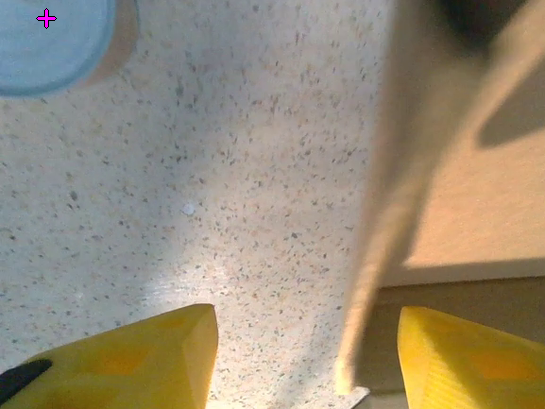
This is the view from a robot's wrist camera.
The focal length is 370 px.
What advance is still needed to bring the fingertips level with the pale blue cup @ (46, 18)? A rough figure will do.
8 centimetres.

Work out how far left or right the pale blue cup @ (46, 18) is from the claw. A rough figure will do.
10 centimetres to the left.

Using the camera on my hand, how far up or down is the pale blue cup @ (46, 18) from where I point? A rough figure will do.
7 centimetres up.

